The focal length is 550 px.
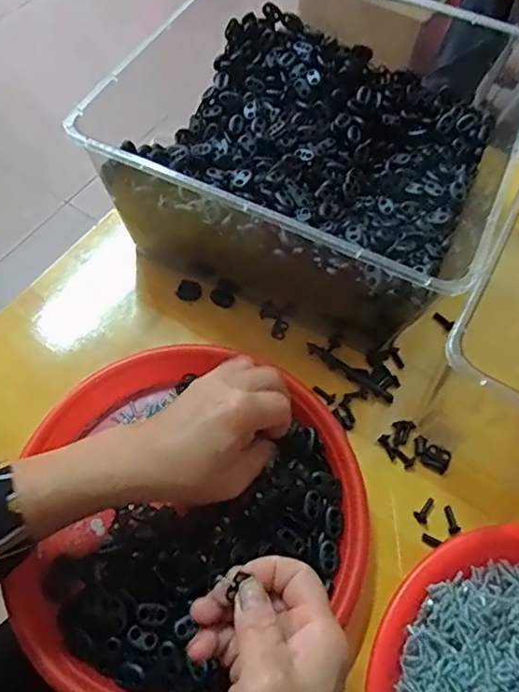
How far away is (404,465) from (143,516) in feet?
0.646

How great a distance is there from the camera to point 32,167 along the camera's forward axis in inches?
55.73

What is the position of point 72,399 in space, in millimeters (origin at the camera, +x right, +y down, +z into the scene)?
(-138, 39, 406)

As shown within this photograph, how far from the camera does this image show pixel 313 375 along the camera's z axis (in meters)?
0.455

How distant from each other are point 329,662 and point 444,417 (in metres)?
0.217

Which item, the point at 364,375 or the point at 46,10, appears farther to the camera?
the point at 46,10

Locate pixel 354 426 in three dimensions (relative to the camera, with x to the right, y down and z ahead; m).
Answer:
(0.074, 0.062, 0.435)

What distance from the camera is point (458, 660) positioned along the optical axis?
13.76 inches

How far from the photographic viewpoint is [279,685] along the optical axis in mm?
261

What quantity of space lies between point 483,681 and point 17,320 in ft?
1.383

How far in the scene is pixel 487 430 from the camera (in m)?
0.433

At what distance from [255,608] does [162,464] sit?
3.58 inches

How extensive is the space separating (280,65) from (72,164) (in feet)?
3.643

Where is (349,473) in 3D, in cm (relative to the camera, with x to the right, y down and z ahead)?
(6.3, 8.9, 39.2)

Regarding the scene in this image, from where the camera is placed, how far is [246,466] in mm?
353

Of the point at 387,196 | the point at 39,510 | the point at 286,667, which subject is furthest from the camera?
the point at 387,196

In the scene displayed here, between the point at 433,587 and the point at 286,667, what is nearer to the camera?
the point at 286,667

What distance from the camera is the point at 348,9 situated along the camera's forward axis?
48.74 inches

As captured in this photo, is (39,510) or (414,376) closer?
(39,510)

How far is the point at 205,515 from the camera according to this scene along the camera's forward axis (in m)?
0.396

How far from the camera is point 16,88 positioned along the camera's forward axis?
4.345 ft

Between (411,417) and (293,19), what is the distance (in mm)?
405

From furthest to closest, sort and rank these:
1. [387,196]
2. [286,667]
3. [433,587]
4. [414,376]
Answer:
[387,196] > [414,376] > [433,587] > [286,667]
